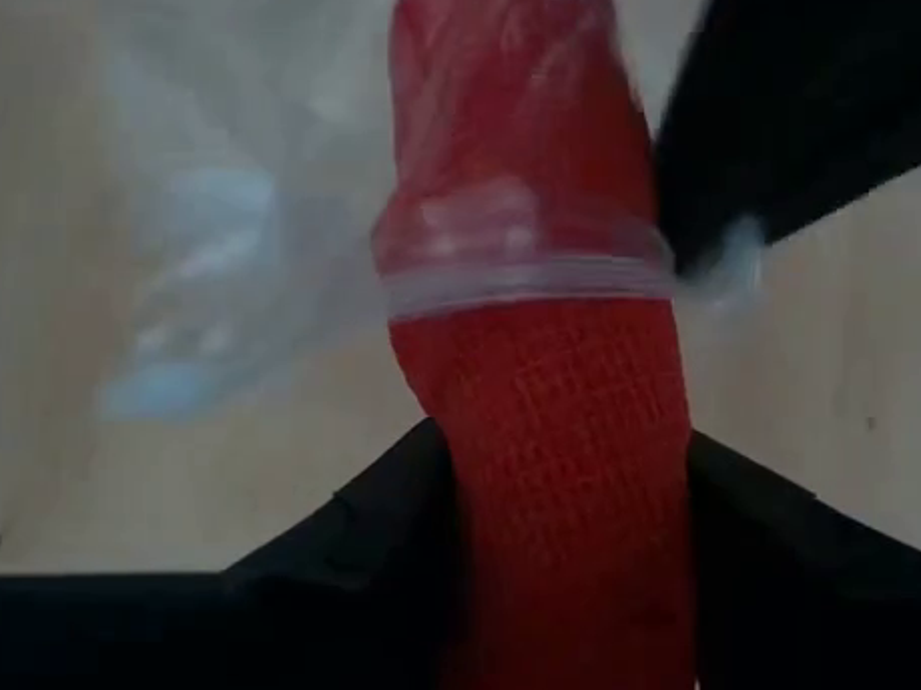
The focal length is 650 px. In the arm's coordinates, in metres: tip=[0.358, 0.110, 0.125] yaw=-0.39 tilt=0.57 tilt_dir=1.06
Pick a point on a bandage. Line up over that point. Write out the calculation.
Bandage: at (532, 410)
Where the gripper would land: (552, 441)
Gap right in the image ≈ -0.007 m
Gap up in the image ≈ 0.003 m
Image right, in the arm's axes = (cos(yaw), sin(yaw)) = (cos(-0.39), sin(-0.39)) = (0.925, -0.380)
Image up, in the arm's axes = (-sin(yaw), cos(yaw)) = (0.380, 0.925)
Move = gap right · image right + gap up · image up = -0.007 · (0.925, -0.380) + 0.003 · (0.380, 0.925) = (-0.005, 0.005) m
Target = tip + move = (0.358, 0.110) + (-0.005, 0.005) = (0.353, 0.115) m
Distance to move = √((-0.005)² + 0.005²) = 0.007 m
Lined up already (within 0.02 m)? 0.007 < 0.02, so yes
